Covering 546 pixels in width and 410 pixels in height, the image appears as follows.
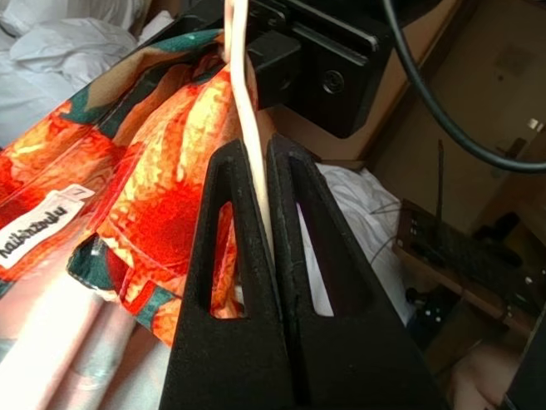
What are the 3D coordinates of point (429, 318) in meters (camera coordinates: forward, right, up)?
(1.380, 0.373, -0.273)

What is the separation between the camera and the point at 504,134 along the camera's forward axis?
442.9 cm

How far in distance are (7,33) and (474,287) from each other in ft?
5.375

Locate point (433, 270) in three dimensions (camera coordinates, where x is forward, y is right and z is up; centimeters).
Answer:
(109.0, 30.4, -12.5)

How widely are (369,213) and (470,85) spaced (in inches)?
123.80

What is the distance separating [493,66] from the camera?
14.197ft

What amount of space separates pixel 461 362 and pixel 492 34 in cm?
341.9

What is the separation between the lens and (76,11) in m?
2.145

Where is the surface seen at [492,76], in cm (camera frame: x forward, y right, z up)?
(435.0, 168.0, 100.6)

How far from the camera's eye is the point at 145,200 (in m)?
0.164

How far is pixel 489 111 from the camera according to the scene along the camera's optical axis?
175.18 inches

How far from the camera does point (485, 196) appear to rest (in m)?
4.450

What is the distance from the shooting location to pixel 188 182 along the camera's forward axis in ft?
0.535

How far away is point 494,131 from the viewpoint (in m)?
4.442

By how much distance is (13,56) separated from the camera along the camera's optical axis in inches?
58.67

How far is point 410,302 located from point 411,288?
0.035m
